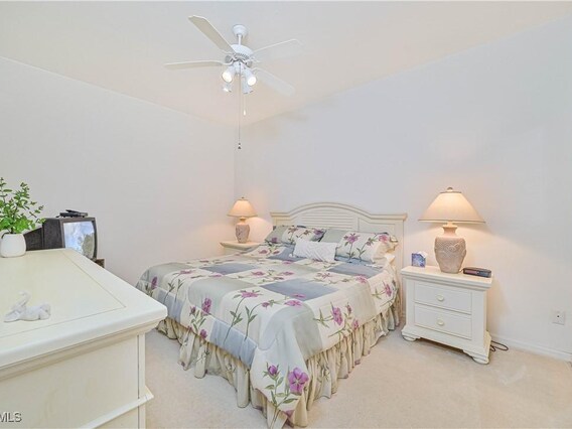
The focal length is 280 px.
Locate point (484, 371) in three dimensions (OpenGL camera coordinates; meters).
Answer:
(1.39, -1.09, -2.03)

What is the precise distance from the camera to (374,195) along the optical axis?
3.21 m

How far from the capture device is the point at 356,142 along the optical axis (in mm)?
3335

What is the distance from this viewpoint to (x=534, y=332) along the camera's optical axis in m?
2.33

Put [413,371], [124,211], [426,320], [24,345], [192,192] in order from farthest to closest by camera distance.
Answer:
1. [192,192]
2. [124,211]
3. [426,320]
4. [413,371]
5. [24,345]

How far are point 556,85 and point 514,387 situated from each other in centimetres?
223

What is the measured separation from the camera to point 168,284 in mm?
2268

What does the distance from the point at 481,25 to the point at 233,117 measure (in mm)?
3071

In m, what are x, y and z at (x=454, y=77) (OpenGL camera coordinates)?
(1.56, 1.28, -2.69)

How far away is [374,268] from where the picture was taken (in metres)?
2.64

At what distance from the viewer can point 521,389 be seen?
1836 mm

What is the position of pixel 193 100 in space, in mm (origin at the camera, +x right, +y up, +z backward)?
(-1196, 1478, -3582)

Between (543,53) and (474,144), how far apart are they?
2.56 ft

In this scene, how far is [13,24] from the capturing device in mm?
2126

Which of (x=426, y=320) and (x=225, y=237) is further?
(x=225, y=237)

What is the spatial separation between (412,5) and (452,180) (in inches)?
58.8

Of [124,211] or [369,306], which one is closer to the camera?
[369,306]

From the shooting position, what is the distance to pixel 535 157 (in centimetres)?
234

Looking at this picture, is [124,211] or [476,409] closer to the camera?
[476,409]

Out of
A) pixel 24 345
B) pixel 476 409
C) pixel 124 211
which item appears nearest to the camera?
pixel 24 345

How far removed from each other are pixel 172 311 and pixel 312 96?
114 inches

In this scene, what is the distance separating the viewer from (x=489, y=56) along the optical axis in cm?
252

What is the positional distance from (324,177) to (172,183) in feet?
6.94
